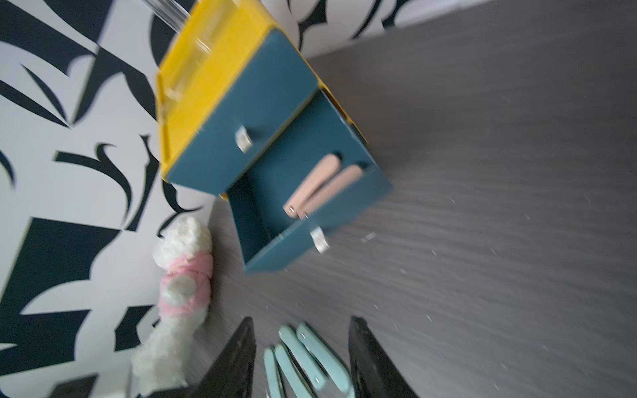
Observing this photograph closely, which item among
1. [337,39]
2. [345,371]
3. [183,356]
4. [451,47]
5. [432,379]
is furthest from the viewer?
[337,39]

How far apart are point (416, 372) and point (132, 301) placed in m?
0.602

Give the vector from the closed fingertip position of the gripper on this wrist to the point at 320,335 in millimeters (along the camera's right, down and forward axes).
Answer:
(18, 141, 244)

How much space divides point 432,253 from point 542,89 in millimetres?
211

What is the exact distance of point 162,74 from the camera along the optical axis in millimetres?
335

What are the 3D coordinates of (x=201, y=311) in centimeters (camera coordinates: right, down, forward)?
(-21.6, 21.1, 45.3)

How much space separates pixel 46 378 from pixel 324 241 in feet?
2.055

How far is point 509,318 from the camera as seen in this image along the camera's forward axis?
0.729 ft

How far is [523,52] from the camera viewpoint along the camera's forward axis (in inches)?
10.59

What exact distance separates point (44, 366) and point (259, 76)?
0.655 m

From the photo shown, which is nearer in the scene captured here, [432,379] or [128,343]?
[432,379]

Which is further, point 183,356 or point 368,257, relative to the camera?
point 183,356

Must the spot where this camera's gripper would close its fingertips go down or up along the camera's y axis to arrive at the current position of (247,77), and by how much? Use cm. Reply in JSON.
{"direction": "up", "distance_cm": 15.2}

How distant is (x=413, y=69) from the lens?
0.350 m

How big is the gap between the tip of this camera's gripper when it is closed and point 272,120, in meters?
0.192

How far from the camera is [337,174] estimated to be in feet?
0.921

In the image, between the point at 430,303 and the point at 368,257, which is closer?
the point at 430,303

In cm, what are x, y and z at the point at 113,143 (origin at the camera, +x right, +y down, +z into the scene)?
(-40.7, -11.1, 46.6)

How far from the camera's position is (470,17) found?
0.317m

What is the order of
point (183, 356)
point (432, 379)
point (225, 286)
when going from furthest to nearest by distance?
point (225, 286) > point (183, 356) > point (432, 379)

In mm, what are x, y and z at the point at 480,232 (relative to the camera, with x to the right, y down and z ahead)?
(195, 34, 252)

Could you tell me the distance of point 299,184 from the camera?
1.042ft

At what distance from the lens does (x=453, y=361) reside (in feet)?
0.787

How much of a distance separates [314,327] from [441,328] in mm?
177

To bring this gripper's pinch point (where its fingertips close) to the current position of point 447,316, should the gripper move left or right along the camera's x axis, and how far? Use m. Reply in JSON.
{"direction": "right", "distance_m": 0.157}

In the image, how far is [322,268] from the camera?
0.362m

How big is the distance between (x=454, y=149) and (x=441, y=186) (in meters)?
0.048
